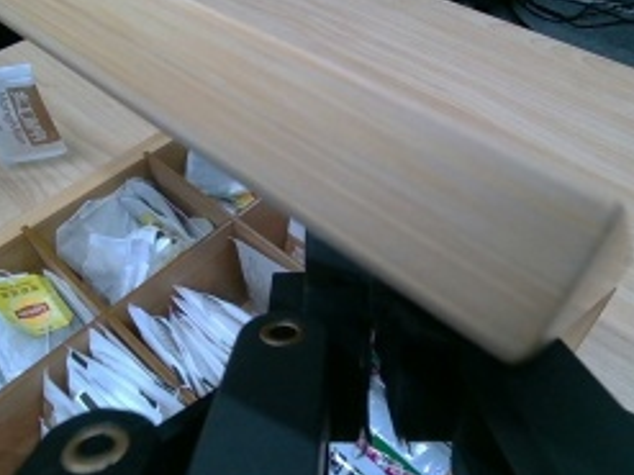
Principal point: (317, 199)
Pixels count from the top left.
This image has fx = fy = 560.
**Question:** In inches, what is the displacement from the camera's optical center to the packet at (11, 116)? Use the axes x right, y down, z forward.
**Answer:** (-7.9, -2.2, 14.4)

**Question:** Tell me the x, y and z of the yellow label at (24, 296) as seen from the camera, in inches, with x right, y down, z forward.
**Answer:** (-5.1, 1.7, 9.7)

